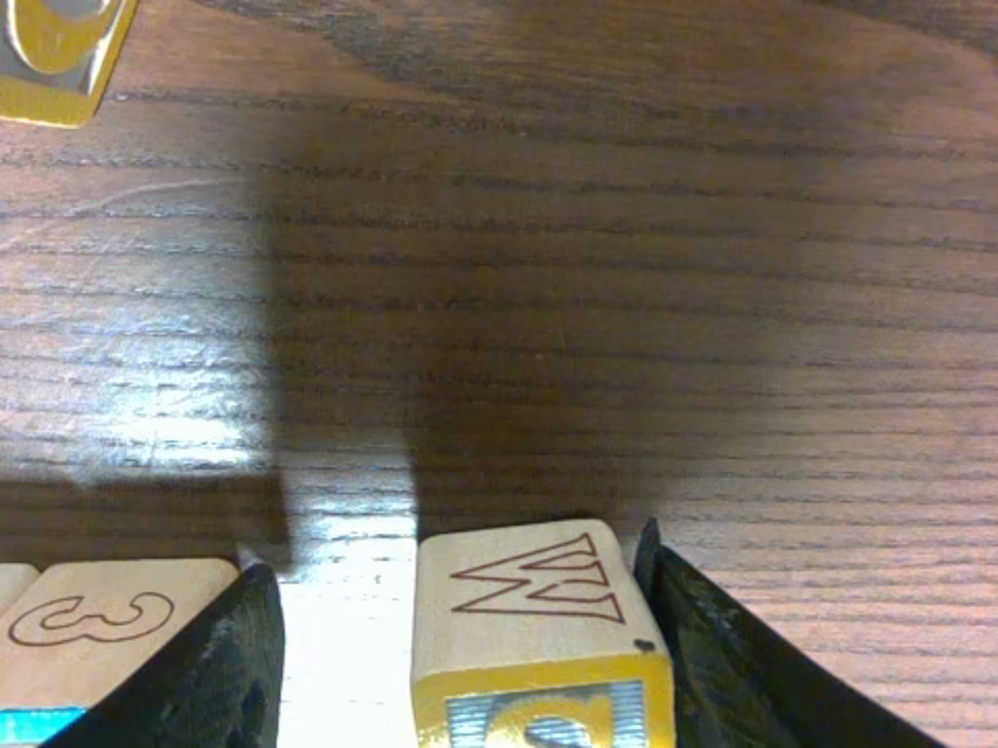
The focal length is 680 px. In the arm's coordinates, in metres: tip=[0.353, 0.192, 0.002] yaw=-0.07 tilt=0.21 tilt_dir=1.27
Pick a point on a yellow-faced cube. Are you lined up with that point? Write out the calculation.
Yellow-faced cube: pixel (537, 622)
Going straight down, the gripper lands at: (443, 618)
Offset right in the picture: about 0.012 m
Offset up in the picture: about 0.007 m
Picture right, in the arm's axes = (cos(yaw), sin(yaw)) = (cos(-0.07), sin(-0.07)) = (0.998, -0.070)
Picture up, in the arm's axes = (-sin(yaw), cos(yaw)) = (0.070, 0.998)
Move = offset right * picture right + offset up * picture up = 0.012 * (0.998, -0.070) + 0.007 * (0.070, 0.998) = (0.012, 0.006) m
Target = tip + move = (0.353, 0.192) + (0.012, 0.006) = (0.365, 0.198) m
Distance to move = sqrt(0.012^2 + 0.006^2) = 0.013 m
Lined up (within 0.02 m)? 0.013 < 0.02, so yes
